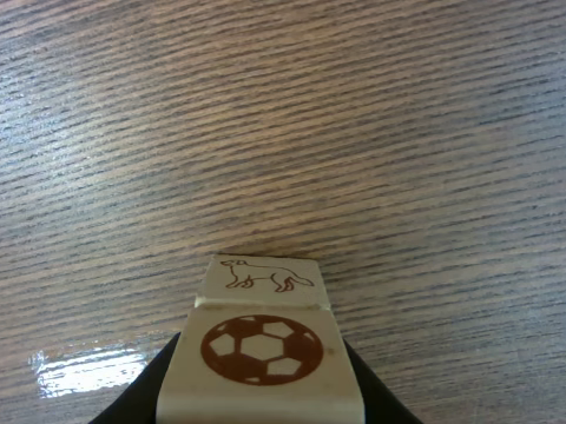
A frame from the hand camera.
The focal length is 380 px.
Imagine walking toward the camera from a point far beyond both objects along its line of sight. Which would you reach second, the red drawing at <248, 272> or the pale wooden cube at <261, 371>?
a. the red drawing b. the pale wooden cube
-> b
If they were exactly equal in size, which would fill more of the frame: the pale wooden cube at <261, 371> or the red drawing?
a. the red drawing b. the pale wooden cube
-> b
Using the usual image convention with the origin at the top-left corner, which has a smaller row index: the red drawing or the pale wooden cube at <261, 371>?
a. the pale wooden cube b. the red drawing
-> b
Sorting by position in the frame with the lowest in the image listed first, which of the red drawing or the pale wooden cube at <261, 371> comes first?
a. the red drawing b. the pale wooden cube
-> b
